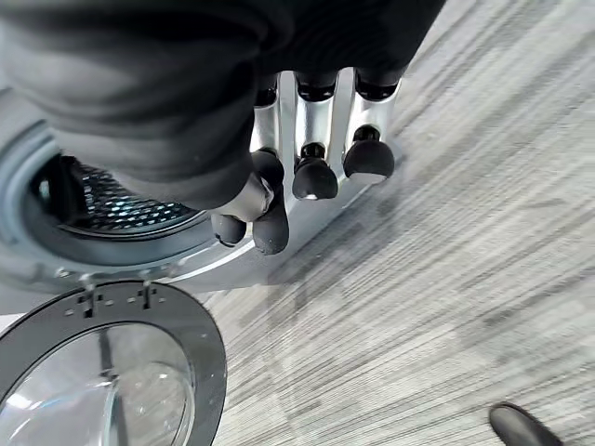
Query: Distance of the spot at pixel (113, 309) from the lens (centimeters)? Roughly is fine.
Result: It's roughly 48 cm from the lens.
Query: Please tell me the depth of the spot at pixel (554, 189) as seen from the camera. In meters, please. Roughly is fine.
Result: 0.49 m.
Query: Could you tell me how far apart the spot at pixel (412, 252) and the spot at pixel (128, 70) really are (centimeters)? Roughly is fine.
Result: ~65 cm
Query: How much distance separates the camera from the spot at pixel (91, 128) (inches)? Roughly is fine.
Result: It's about 2 in away.
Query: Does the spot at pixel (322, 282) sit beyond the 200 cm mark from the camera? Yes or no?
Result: no
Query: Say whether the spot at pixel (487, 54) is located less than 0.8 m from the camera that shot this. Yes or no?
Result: yes
